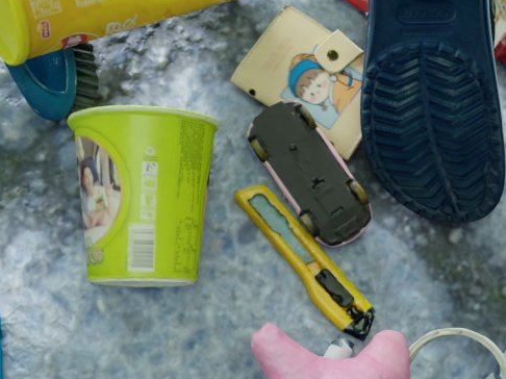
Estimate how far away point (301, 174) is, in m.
0.723
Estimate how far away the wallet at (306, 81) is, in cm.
76.9
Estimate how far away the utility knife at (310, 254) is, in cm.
74.0
